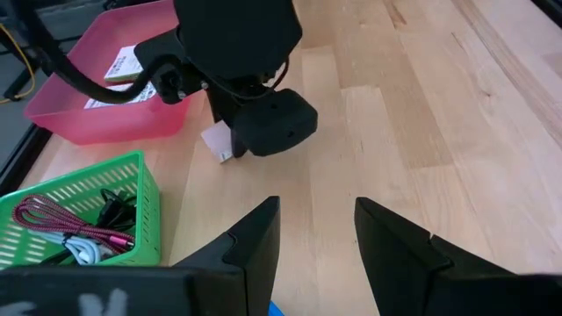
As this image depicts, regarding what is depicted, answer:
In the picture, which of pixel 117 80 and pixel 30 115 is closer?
pixel 30 115

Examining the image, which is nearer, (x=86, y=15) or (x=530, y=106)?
(x=530, y=106)

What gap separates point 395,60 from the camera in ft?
1.238

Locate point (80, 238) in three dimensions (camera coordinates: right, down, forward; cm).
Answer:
(-19.2, 7.3, 26.7)

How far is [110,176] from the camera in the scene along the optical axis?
293mm

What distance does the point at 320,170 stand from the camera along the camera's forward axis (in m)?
0.297

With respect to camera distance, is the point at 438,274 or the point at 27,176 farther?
the point at 27,176

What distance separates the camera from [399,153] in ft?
0.957

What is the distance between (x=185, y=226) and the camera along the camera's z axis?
0.287 meters

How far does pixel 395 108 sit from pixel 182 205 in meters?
0.263

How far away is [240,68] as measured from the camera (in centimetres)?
16.8

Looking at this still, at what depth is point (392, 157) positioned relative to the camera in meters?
0.291

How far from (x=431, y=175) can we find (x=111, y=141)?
0.391 m

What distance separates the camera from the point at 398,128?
31.1 centimetres

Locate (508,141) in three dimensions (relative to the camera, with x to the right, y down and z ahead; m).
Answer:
(0.222, -0.019, 0.277)

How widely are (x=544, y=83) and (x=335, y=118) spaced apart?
0.758 ft

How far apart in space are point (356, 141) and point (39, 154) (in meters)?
0.435
